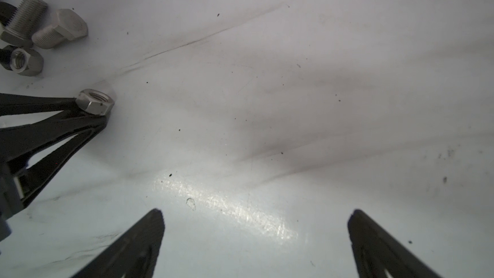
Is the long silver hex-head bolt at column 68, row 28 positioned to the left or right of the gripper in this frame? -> left
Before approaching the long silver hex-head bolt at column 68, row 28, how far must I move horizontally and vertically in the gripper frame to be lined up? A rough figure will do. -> left 17 cm, up 7 cm
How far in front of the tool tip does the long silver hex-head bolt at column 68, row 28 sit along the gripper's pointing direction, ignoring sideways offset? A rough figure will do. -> 13 cm
